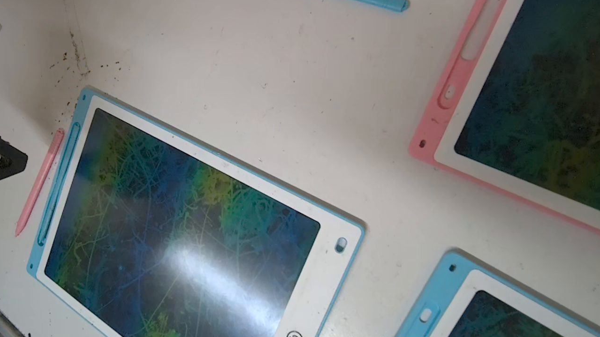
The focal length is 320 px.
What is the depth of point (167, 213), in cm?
27.3
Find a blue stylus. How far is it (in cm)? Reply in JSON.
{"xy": [396, 3], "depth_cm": 21.5}
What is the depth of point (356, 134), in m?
0.22
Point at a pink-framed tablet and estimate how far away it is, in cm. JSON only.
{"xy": [561, 116], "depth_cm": 18.4}
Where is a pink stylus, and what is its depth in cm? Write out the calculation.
Location: (58, 135)
Edges: (16, 236), (62, 129)
Span in the image = √((62 - 16)² + (236 - 129)²) = 116 px
True span ≈ 12.4 cm
Distance = focal length × true span / span in the image = 320 × 12.4 / 116 = 34.2 cm
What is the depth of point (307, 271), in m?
0.23
